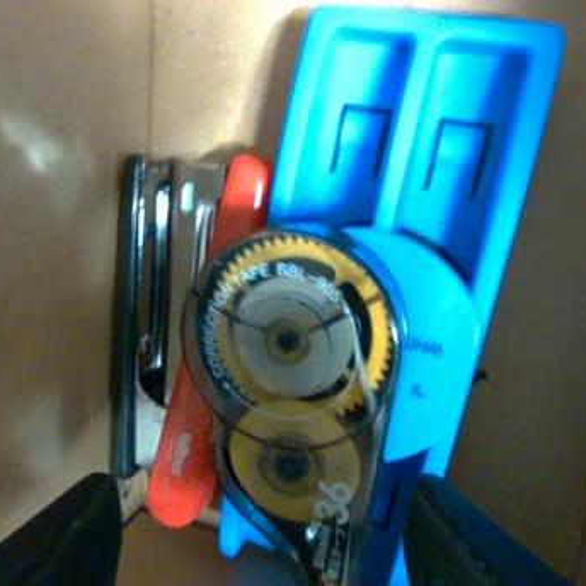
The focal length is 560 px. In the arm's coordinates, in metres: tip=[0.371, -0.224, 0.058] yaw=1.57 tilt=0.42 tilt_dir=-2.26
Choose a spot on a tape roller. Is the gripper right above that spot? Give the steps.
Tape roller: at (297, 392)
Where the gripper would land: (288, 448)
Error right in the image ~ 0.002 m
Error up in the image ~ 0.012 m
Image right, in the arm's axes = (cos(yaw), sin(yaw)) = (cos(1.57), sin(1.57)) = (0.001, 1.000)
Image up, in the arm's axes = (-sin(yaw), cos(yaw)) = (-1.000, 0.001)
Move = error right * image right + error up * image up = 0.002 * (0.001, 1.000) + 0.012 * (-1.000, 0.001) = (-0.012, 0.002) m
Target = tip + move = (0.371, -0.224) + (-0.012, 0.002) = (0.359, -0.222) m
Length of the move = sqrt((-0.012)**2 + 0.002**2) = 0.012 m
Lined up (within 0.02 m)? 0.012 < 0.02, so yes
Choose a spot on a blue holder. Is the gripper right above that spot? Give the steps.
Blue holder: at (442, 103)
Where the gripper would land: (288, 448)
Error right in the image ~ 0.026 m
Error up in the image ~ 0.071 m
Image right, in the arm's axes = (cos(yaw), sin(yaw)) = (cos(1.57), sin(1.57)) = (0.001, 1.000)
Image up, in the arm's axes = (-sin(yaw), cos(yaw)) = (-1.000, 0.001)
Move = error right * image right + error up * image up = 0.026 * (0.001, 1.000) + 0.071 * (-1.000, 0.001) = (-0.071, 0.026) m
Target = tip + move = (0.371, -0.224) + (-0.071, 0.026) = (0.300, -0.198) m
Length of the move = sqrt((-0.071)**2 + 0.026**2) = 0.076 m
Lined up (within 0.02 m)? 0.076 >= 0.02, so no
